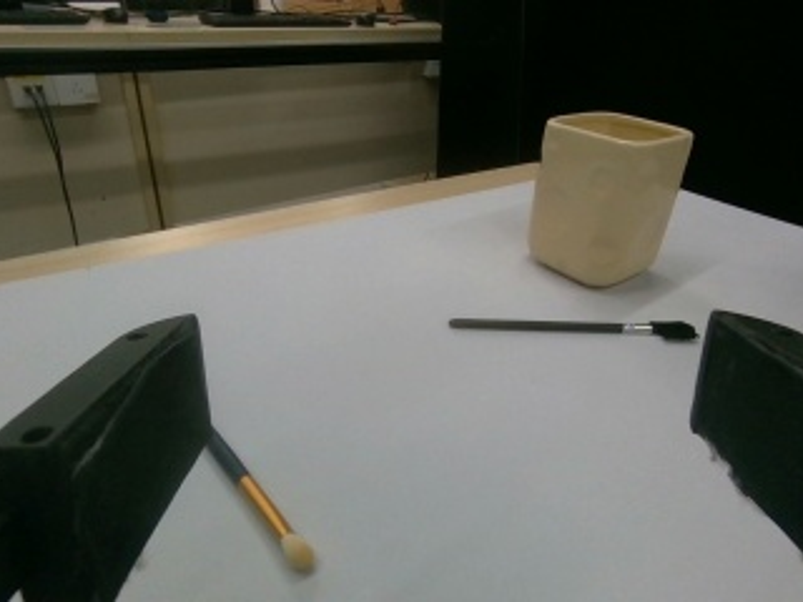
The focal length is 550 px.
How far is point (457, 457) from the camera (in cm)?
25.2
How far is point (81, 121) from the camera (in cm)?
125.1
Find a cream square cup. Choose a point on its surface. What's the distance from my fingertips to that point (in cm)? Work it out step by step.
Where the fingertips would meet: at (446, 332), depth ~ 11.2 cm
Cream square cup: at (611, 199), depth ~ 36.2 cm
Ahead = object depth - fingertip depth = 36.2 - 11.2 = 25.0 cm
Right of the fingertips ~ 13.4 cm
Down from the fingertips ~ -7.4 cm
Distance = sqrt(ahead**2 + right**2 + down**2) = sqrt(25.0**2 + 13.4**2 + (-7.4)**2) = 29.3 cm
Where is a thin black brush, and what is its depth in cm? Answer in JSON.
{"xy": [573, 329], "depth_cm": 35.0}
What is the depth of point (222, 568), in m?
0.200
